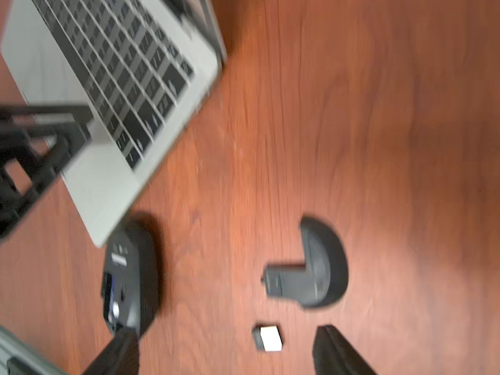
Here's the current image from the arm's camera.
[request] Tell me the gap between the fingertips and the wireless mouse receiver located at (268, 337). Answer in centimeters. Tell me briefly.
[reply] 11.9 cm away.
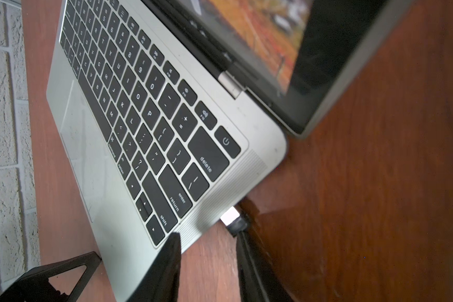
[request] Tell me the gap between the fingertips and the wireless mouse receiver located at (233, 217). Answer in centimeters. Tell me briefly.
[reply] 1.7 cm away.
